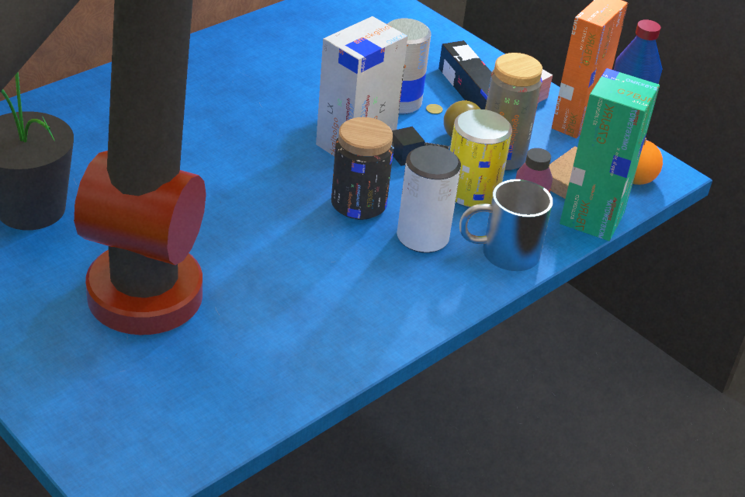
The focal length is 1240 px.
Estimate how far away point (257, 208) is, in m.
1.58
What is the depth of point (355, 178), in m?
1.53
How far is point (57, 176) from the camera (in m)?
1.47
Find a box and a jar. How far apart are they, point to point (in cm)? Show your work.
Box: pixel (608, 153), depth ≈ 151.5 cm
Jar: pixel (362, 168), depth ≈ 152.1 cm
Difference in the image plane ≈ 30.1 cm
Depth difference = 152.1 − 151.5 = 0.6 cm
Straight-line distance = √(difference in the image plane² + depth difference²) = √(30.1² + 0.6²) = 30.1 cm
